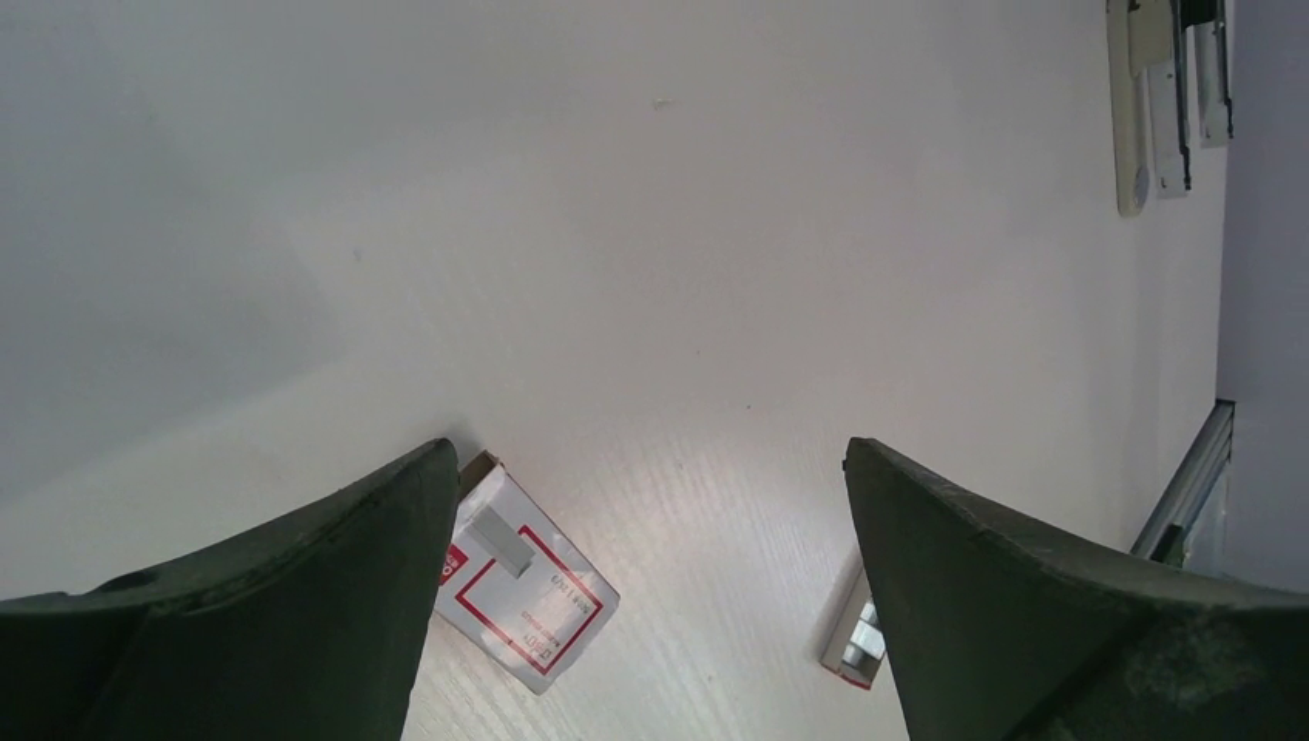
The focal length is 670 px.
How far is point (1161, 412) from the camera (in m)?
0.619
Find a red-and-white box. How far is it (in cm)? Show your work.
Position in the image: (533, 613)
Edges: (457, 627), (556, 527)
Apparent span = sqrt((556 - 457)^2 + (627 - 527)^2) = 141 px
True span: about 3.8 cm
Depth = focal length * true span / apparent span = 670 * 3.8 / 141 = 18.1 cm
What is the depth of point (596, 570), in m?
0.209
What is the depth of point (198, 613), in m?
0.065
